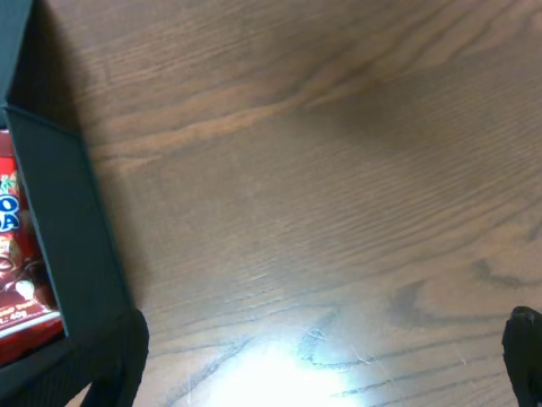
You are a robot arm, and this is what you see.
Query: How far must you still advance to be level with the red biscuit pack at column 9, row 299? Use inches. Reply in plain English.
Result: The gripper's remaining advance to be level with the red biscuit pack is 4.7 inches.
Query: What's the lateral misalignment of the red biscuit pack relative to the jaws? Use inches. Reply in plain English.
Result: The left/right gap between the gripper fingers and the red biscuit pack measures 8.3 inches to the left.
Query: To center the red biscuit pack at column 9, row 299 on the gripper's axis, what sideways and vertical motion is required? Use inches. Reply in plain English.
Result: In the gripper's frame, pointing the fingers straight at the red biscuit pack at column 9, row 299 calls for a shift of 8.3 inches to the left and 3.5 inches down.
